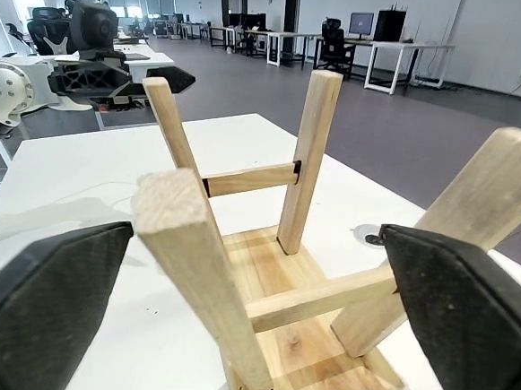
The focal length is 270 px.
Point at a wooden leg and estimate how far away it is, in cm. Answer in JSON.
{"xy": [317, 112], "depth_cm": 22.4}
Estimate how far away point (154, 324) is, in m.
0.280
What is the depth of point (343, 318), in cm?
22.8
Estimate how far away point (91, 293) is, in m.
0.080
